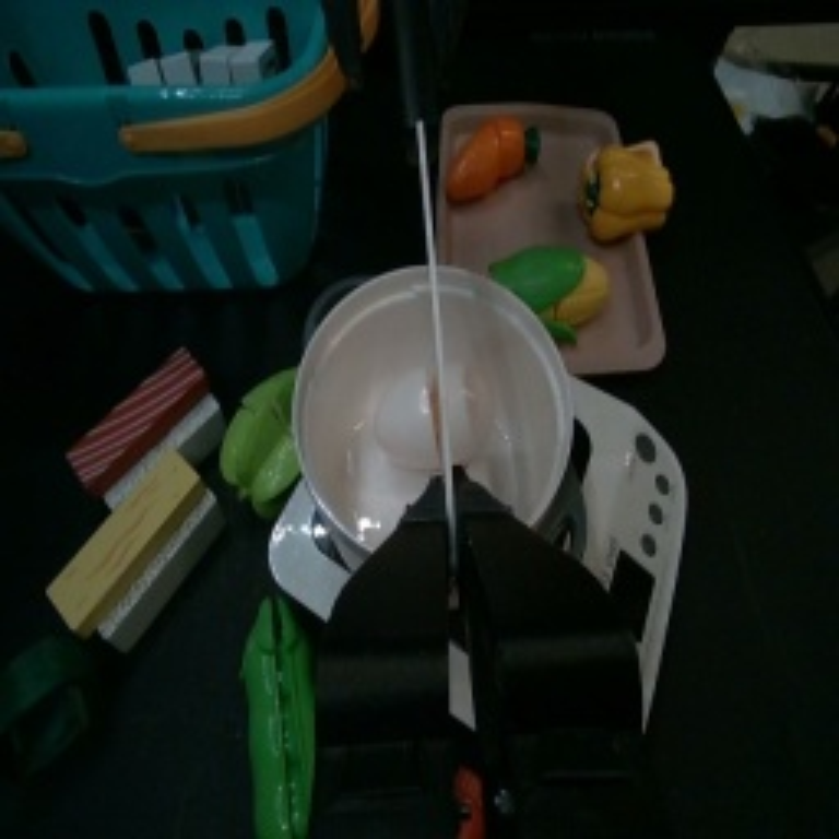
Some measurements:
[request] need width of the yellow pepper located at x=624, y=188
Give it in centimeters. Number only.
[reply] 5.7
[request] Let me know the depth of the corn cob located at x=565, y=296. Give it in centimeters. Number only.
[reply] 31.6
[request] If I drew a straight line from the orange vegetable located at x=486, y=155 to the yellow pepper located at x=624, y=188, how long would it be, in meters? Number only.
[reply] 0.098
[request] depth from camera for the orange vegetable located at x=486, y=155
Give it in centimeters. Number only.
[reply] 37.3
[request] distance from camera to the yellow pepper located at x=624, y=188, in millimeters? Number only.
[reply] 343
